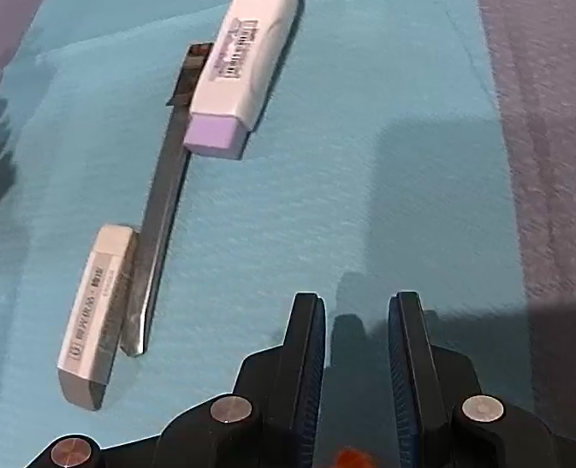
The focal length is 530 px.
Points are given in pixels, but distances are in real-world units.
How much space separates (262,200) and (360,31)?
78mm

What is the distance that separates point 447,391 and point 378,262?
7.3cm

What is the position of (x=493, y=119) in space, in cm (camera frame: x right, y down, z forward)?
(6.7, -3.7, 16.1)

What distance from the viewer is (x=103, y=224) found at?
0.197 metres

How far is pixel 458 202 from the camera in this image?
15.5 centimetres

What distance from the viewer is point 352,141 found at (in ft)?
0.575

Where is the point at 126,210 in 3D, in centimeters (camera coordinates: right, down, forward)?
(-6.2, -0.8, 19.6)

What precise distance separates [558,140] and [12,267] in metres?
0.217

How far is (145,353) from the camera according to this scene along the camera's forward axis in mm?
170

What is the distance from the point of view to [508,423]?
0.074m

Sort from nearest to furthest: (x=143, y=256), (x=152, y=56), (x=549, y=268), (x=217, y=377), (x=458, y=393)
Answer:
(x=458, y=393)
(x=549, y=268)
(x=217, y=377)
(x=143, y=256)
(x=152, y=56)

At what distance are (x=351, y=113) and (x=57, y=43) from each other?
0.597 ft

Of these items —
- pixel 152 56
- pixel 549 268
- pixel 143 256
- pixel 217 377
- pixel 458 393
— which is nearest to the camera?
pixel 458 393

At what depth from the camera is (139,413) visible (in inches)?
6.40

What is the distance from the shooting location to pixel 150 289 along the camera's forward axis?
0.574 feet

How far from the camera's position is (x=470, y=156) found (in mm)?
159

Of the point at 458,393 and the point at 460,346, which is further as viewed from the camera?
the point at 460,346

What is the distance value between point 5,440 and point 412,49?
218 mm

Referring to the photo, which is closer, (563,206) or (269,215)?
(563,206)

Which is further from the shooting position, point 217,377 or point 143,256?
point 143,256

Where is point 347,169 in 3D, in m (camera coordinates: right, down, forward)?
(0.019, -0.021, 0.172)

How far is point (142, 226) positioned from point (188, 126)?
0.136ft

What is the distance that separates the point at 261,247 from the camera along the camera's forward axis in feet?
0.562
